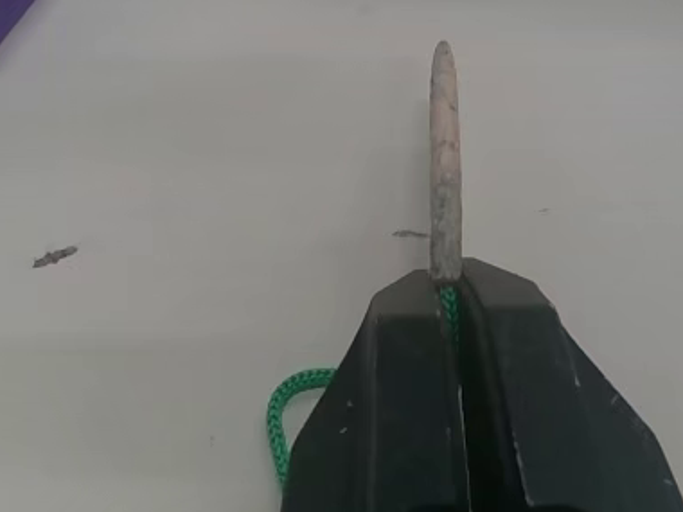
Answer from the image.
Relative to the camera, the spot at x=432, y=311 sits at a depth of 8cm.
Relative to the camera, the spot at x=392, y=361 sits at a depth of 7cm.
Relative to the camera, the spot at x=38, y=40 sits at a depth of 16cm.
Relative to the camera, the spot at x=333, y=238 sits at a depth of 12cm.
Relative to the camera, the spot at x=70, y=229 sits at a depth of 13cm.
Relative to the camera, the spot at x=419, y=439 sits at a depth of 6cm.
